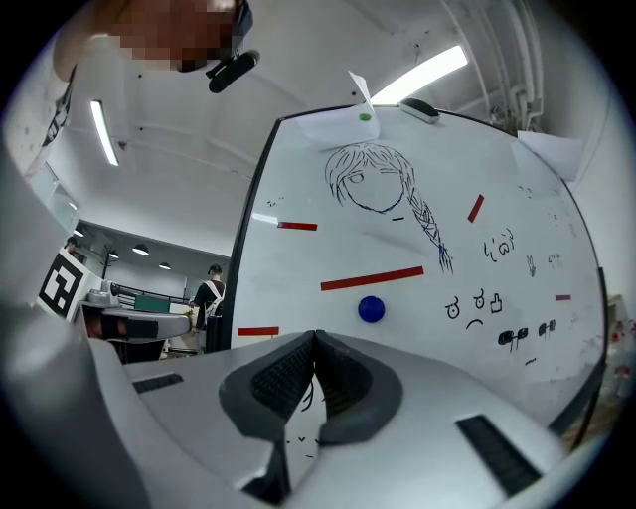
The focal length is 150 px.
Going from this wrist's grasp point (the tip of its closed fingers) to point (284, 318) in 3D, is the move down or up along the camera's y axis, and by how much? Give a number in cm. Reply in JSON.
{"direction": "down", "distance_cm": 2.5}

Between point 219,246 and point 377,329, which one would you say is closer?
point 377,329

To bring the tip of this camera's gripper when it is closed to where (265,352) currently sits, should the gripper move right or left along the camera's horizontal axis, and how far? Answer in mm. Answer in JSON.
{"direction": "left", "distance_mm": 21}

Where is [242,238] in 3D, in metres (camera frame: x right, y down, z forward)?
(-0.124, -0.029, 0.231)

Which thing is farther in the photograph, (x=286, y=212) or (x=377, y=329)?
(x=286, y=212)

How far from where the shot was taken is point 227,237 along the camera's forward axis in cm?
339.9

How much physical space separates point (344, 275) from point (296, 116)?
19.65 inches

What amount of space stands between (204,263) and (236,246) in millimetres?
4244

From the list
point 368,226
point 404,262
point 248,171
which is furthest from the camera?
point 248,171

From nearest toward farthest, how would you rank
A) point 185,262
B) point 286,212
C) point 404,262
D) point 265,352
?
point 265,352 → point 404,262 → point 286,212 → point 185,262

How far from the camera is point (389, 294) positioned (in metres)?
0.162

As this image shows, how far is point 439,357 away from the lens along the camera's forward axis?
123mm

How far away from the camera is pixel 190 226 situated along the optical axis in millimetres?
2816

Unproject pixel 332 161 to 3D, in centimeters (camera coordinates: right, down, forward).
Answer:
(2.7, -17.7, 25.4)

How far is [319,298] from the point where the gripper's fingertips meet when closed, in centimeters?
7.0

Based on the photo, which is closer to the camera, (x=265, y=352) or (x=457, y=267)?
(x=265, y=352)

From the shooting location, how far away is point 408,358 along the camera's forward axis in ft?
0.179

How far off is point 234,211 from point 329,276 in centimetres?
393.9

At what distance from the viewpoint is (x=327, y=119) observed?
0.318 meters

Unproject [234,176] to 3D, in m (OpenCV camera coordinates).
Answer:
(-1.725, -1.625, 2.632)

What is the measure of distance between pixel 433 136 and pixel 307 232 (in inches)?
14.61

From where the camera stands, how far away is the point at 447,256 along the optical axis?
6.28 inches

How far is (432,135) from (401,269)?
0.346 metres

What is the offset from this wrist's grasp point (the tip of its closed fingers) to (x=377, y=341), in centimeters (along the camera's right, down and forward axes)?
(7.2, 4.2, 4.0)

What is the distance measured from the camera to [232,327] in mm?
183

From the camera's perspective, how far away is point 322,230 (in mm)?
208

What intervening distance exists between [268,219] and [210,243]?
154.06 inches
